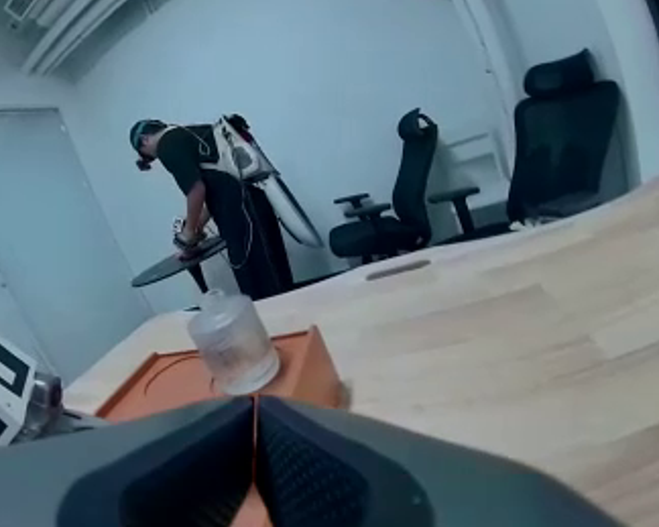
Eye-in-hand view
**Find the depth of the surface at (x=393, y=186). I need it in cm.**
204.8

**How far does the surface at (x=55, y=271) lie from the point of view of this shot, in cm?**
168.5

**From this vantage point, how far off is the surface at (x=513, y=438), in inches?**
8.8

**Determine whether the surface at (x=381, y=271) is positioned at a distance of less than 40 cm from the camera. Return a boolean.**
False

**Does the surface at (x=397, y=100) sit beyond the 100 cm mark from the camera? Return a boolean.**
True

